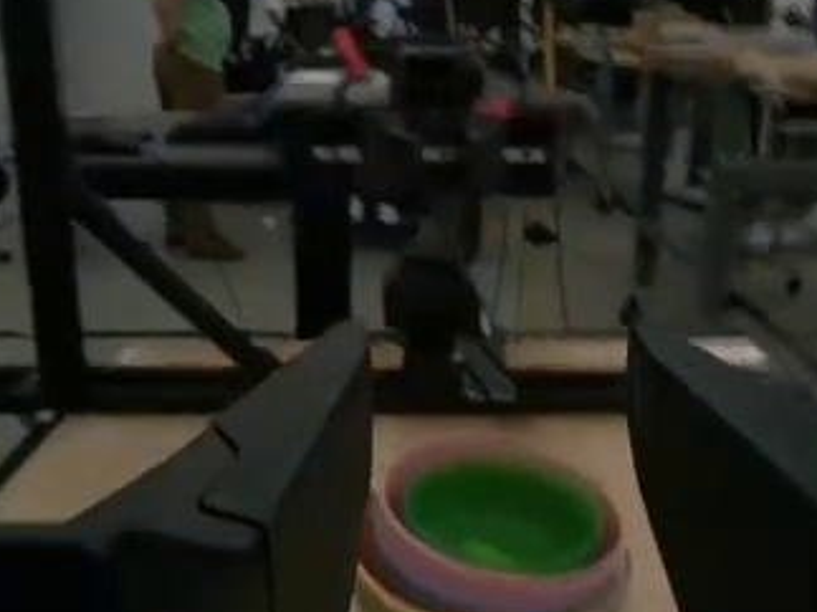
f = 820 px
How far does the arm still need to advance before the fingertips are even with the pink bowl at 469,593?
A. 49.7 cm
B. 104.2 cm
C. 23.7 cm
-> C.
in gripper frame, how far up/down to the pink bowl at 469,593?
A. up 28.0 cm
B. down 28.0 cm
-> B.
